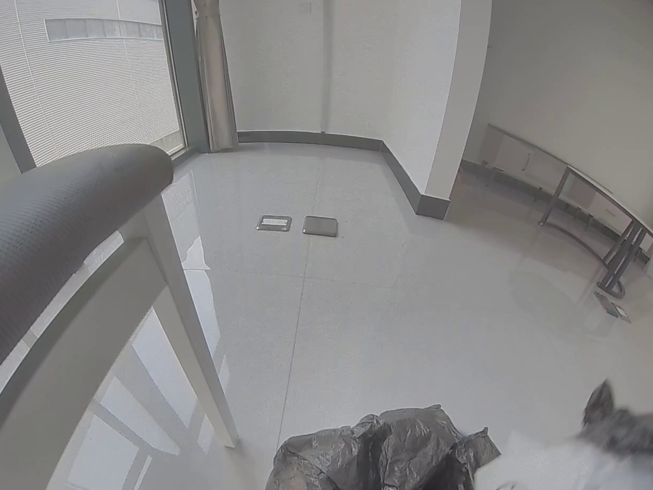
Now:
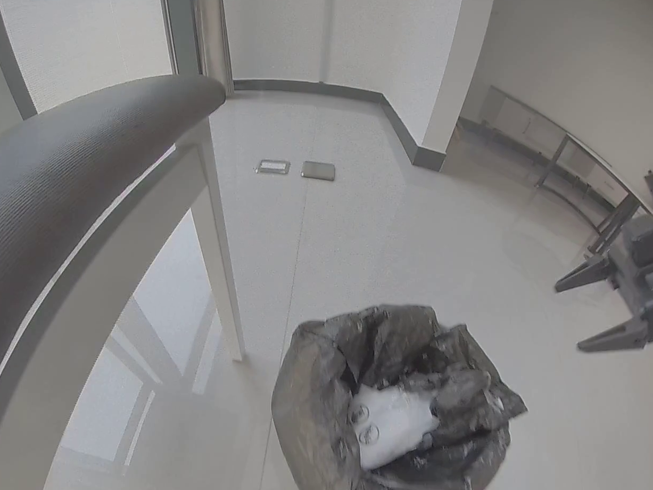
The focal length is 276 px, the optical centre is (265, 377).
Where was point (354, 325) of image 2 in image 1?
[348, 447]
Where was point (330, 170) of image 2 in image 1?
[333, 225]
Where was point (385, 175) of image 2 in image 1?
[389, 227]
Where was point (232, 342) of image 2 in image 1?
[221, 431]
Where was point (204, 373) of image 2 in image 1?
[192, 460]
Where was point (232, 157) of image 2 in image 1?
[233, 214]
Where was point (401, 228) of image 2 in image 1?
[408, 286]
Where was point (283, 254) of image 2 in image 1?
[283, 321]
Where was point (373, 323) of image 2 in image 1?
[374, 438]
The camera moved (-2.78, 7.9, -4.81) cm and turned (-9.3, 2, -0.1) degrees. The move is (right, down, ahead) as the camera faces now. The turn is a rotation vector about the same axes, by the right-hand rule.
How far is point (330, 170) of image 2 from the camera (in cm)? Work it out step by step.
Match in image 1: (333, 225)
Lens distortion: too large to triangulate
Depth ~ 87.1 cm
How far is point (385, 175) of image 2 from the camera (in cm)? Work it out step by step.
Match in image 1: (389, 227)
Lens distortion: too large to triangulate
Depth ~ 87.4 cm
